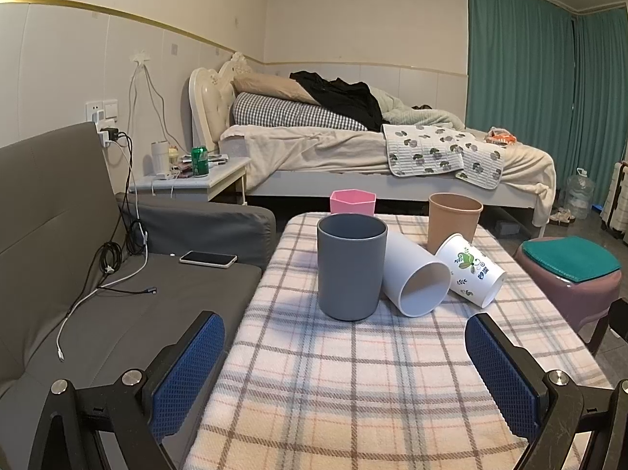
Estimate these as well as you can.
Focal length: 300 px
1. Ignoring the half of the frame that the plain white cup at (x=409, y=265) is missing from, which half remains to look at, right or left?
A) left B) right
B) right
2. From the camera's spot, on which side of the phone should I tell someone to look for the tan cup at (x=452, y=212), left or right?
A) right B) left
A) right
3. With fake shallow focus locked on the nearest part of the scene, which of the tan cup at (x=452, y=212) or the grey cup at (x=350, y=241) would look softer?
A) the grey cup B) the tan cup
B) the tan cup
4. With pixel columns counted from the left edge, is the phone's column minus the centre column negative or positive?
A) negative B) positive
A) negative
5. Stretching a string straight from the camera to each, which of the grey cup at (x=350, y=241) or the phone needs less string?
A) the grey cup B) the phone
A) the grey cup
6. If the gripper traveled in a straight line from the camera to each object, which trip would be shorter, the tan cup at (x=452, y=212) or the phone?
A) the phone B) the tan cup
B) the tan cup
